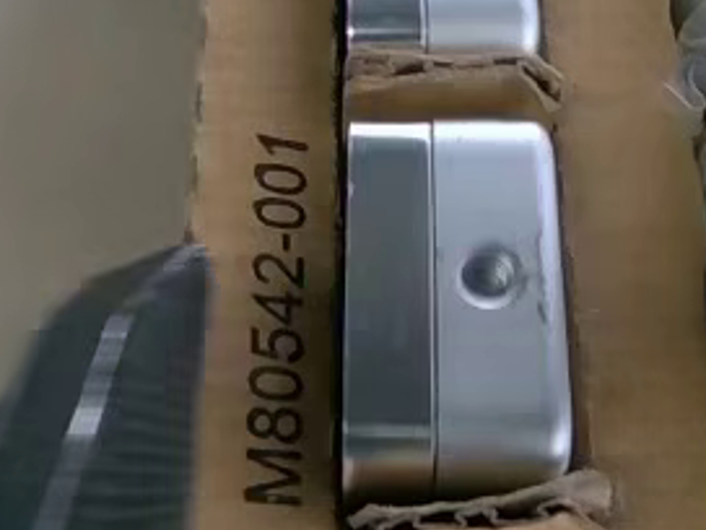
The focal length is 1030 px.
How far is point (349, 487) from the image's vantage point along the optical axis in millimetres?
100

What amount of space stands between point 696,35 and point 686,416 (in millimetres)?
48

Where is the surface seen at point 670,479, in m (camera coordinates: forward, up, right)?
(0.110, -0.023, 0.034)

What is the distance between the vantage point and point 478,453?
9.9 cm

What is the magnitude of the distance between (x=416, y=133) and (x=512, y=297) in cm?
2.1

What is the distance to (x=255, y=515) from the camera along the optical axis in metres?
0.11

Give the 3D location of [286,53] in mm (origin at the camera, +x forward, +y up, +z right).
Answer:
(129, 27, -8)

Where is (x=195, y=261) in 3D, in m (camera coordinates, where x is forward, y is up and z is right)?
(0.110, 0.001, -0.017)

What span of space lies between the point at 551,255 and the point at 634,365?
0.02 metres

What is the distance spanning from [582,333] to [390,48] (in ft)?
0.13

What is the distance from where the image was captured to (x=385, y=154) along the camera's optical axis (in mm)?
109

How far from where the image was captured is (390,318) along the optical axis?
103 millimetres

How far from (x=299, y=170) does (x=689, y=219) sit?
1.84 inches

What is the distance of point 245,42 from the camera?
0.421 feet

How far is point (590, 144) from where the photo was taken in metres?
0.12

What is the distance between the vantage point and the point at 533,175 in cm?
10.9

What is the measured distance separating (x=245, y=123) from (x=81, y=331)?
45mm

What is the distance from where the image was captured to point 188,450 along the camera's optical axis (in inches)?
4.07
